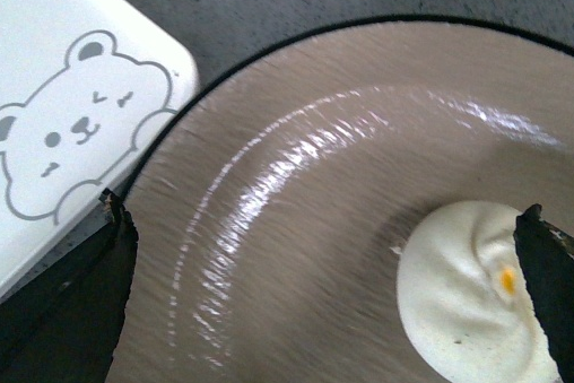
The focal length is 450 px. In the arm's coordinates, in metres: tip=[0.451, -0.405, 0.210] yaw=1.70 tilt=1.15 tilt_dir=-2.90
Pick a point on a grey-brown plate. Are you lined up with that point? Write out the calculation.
Grey-brown plate: at (276, 201)
Going straight down, the gripper lands at: (354, 316)
Gap right in the picture ≈ -0.028 m
Gap up in the picture ≈ 0.045 m
Picture right, in the arm's axes = (cos(yaw), sin(yaw)) = (cos(1.70), sin(1.70)) = (-0.129, 0.992)
Picture up, in the arm's axes = (-sin(yaw), cos(yaw)) = (-0.992, -0.129)
Move = gap right · picture right + gap up · picture up = -0.028 · (-0.129, 0.992) + 0.045 · (-0.992, -0.129) = (-0.041, -0.034) m
Goal = tip + move = (0.451, -0.405) + (-0.041, -0.034) = (0.410, -0.439) m
Distance to move = √((-0.041)² + (-0.034)²) = 0.053 m
Lined up (within 0.02 m)? 0.053 ≥ 0.02, so no
